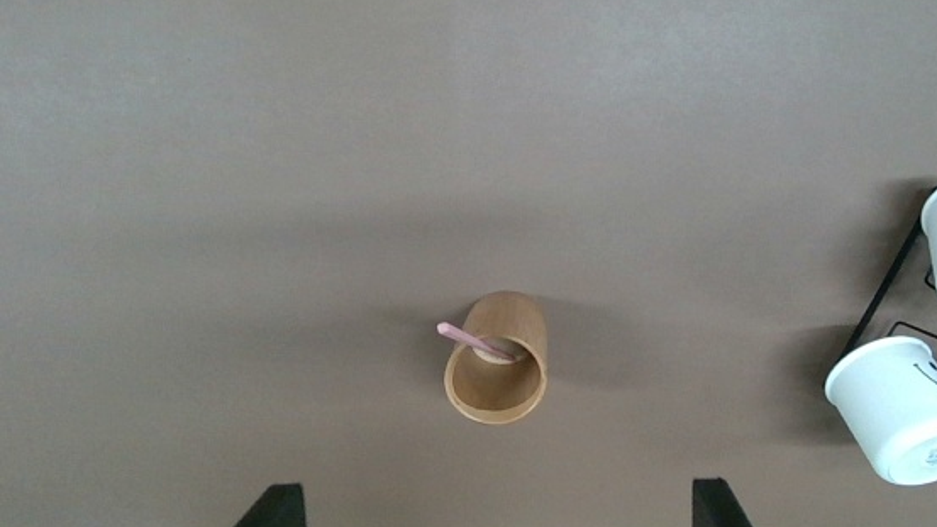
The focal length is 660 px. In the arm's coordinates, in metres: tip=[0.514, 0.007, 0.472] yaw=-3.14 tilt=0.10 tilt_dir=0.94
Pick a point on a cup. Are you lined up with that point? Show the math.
Cup: pixel (917, 431)
Going straight down, the gripper lands at: (558, 217)
Offset right in the picture ≈ 0.272 m
Offset up in the picture ≈ -0.138 m
Picture right, in the arm's axes = (cos(yaw), sin(yaw)) = (cos(-3.14), sin(-3.14)) = (-1.000, -0.002)
Picture up, in the arm's axes = (-sin(yaw), cos(yaw)) = (0.002, -1.000)
Move = offset right · picture right + offset up · picture up = 0.272 · (-1.000, -0.002) + (-0.138) · (0.002, -1.000) = (-0.272, 0.137) m
Goal = tip + move = (0.514, 0.007) + (-0.272, 0.137) = (0.242, 0.144) m
Length of the move = √((-0.272)² + 0.137²) = 0.305 m
Lined up (within 0.02 m)? 0.305 ≥ 0.02, so no
